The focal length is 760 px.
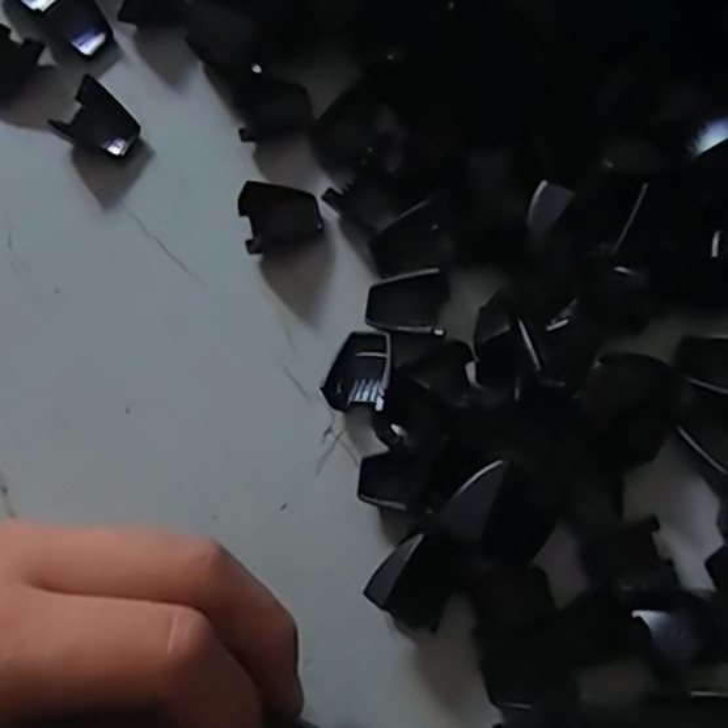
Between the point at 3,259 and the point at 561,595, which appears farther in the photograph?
the point at 3,259

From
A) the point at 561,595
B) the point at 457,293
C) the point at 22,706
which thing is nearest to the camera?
the point at 22,706

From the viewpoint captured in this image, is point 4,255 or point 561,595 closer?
point 561,595

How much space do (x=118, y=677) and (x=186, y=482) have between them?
73 mm

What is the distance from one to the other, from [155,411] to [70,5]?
0.135 meters

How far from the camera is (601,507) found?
0.205 meters

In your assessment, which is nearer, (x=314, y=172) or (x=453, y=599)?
(x=453, y=599)

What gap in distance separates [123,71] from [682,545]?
21.8 centimetres

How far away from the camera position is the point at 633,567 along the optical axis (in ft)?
0.657

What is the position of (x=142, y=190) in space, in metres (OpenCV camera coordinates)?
(-0.067, -0.053, 0.231)

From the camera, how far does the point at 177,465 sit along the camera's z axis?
0.211 m

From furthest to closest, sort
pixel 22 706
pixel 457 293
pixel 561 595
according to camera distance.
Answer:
1. pixel 457 293
2. pixel 561 595
3. pixel 22 706

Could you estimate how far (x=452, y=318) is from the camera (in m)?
0.221

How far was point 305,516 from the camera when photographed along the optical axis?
0.687 ft

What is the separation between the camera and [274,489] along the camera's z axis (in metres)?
0.211

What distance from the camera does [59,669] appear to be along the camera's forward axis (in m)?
0.140

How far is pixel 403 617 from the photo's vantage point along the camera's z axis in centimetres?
20.0

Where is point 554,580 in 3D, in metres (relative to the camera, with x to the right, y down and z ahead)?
(0.050, 0.057, 0.201)

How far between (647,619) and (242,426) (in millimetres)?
120

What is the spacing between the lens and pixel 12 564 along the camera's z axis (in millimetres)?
153

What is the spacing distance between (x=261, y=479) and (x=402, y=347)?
0.054 metres

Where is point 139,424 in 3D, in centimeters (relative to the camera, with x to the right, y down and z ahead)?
(-6.3, 1.7, 21.5)

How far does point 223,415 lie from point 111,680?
3.37 inches
